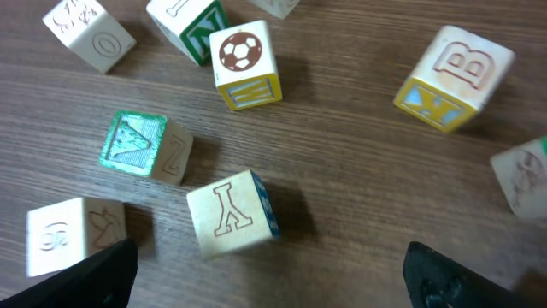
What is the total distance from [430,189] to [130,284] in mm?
133

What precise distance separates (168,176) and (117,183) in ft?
0.138

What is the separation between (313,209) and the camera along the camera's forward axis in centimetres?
13.9

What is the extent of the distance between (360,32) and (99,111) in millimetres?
166

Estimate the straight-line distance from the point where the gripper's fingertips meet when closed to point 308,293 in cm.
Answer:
5.0

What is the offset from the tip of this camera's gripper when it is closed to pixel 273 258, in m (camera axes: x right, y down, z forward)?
(0.002, 0.017, 0.041)

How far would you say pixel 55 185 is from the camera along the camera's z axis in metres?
0.165

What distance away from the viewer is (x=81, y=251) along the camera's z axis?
12.0 centimetres

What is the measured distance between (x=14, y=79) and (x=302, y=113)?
20.1 centimetres

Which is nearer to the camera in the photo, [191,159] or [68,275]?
[68,275]

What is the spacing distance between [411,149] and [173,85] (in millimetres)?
139

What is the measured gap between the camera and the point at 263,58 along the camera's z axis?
130mm

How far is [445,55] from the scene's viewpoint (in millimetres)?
117

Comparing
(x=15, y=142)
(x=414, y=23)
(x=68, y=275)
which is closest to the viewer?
(x=68, y=275)

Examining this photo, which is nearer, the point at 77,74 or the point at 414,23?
the point at 414,23

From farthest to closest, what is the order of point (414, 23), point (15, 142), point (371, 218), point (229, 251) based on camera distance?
point (15, 142)
point (414, 23)
point (371, 218)
point (229, 251)

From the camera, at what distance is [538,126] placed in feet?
0.432

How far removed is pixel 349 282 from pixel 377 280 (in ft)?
0.042

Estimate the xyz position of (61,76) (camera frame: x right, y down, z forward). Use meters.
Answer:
(-0.142, -0.052, 0.185)

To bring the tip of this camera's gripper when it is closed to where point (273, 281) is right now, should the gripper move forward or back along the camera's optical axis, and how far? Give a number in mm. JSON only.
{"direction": "forward", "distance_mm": 38}

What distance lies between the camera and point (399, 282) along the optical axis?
0.125m

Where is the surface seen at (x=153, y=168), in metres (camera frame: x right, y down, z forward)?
(-0.054, 0.007, 0.127)

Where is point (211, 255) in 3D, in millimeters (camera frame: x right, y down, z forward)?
(-24, 41, 112)

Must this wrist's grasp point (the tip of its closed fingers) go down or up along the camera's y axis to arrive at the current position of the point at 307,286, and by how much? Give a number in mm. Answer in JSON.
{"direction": "down", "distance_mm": 28}

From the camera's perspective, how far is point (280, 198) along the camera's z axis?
142 millimetres

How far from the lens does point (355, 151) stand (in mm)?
142

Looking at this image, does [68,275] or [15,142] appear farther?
[15,142]
